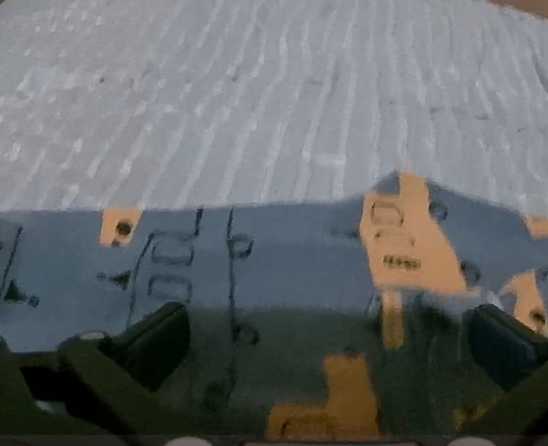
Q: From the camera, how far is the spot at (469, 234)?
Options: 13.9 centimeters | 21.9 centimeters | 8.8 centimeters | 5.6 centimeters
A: 21.9 centimeters
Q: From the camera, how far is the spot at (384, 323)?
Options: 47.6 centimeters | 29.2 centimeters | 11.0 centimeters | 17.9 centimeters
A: 17.9 centimeters
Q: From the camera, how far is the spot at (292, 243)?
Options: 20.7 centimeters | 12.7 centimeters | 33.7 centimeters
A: 20.7 centimeters
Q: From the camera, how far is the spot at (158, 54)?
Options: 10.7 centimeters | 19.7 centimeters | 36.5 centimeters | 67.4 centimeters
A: 36.5 centimeters
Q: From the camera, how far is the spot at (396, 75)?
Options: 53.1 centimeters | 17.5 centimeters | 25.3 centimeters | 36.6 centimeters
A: 36.6 centimeters
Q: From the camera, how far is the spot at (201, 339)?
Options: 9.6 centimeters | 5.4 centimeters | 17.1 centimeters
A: 17.1 centimeters
